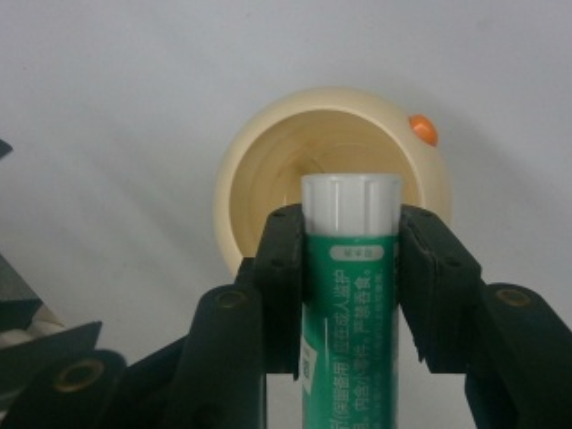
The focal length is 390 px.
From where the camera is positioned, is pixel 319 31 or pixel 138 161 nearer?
pixel 319 31

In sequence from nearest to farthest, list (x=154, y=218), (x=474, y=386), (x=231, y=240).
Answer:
(x=474, y=386) → (x=231, y=240) → (x=154, y=218)

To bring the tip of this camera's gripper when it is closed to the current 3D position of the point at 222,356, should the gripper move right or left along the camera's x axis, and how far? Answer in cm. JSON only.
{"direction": "left", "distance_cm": 2.7}

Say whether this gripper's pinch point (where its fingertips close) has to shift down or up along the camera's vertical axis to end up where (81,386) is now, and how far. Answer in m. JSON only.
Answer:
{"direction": "down", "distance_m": 0.016}

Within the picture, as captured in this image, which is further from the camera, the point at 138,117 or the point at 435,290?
the point at 138,117

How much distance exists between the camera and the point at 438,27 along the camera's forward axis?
0.233m

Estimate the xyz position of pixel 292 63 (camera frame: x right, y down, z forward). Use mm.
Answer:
(5, -101, 259)

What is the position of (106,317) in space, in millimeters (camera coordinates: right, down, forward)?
(-133, 76, 297)

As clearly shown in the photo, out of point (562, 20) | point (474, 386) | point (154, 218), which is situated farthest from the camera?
point (154, 218)

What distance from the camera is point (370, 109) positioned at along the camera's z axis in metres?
0.150

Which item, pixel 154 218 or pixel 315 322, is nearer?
pixel 315 322

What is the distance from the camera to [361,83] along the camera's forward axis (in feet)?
0.806

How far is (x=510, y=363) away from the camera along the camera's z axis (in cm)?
5.4

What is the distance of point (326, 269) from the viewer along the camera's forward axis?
0.088 metres

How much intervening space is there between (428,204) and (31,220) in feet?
1.001

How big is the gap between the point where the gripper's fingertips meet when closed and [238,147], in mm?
74

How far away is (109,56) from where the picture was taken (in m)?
0.297

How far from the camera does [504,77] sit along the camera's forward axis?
22.2 cm

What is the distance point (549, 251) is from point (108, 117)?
1.023ft

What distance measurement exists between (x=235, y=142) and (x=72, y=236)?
20.2 centimetres

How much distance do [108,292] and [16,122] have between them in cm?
15.4

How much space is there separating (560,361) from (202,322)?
55mm

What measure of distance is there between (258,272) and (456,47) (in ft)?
0.722

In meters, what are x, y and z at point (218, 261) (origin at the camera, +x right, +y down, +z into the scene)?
(-0.046, 0.033, 0.272)

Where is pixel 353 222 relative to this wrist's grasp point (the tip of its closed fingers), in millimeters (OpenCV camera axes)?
(-2, -7, -24)

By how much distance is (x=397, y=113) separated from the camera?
150 millimetres

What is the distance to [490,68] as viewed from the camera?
22.4 centimetres
